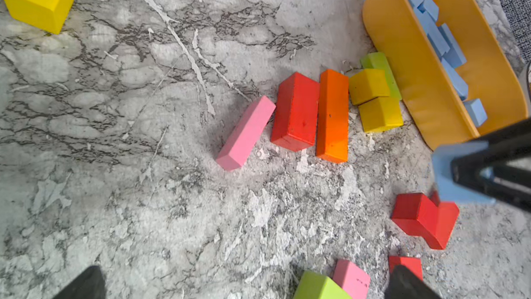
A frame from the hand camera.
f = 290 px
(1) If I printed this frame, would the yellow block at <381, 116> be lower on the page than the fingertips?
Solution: No.
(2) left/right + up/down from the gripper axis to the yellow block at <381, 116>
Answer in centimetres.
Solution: Right by 14 cm and down by 5 cm.
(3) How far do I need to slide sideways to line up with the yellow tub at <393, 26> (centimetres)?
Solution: Right by 17 cm.
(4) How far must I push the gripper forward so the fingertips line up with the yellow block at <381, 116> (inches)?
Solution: Around 8 in.
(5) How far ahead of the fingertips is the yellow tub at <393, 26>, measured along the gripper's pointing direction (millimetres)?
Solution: Around 273 mm.
